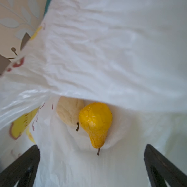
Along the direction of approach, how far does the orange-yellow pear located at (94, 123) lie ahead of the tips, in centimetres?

7.8 cm.

